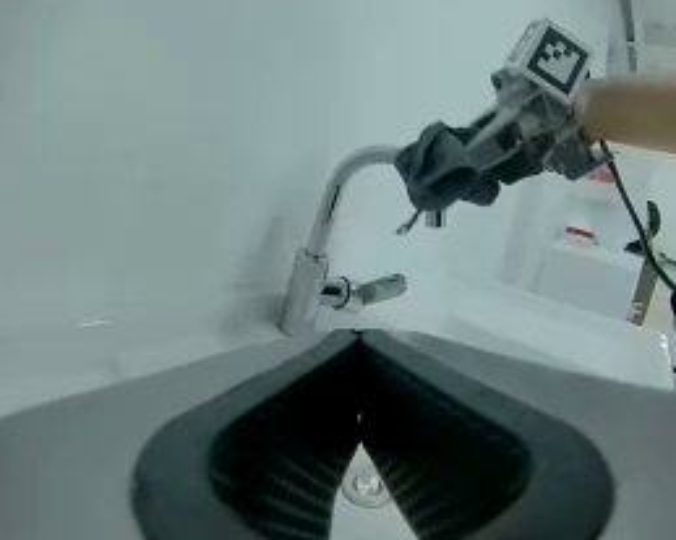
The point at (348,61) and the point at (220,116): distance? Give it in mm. 217
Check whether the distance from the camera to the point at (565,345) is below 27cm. No.
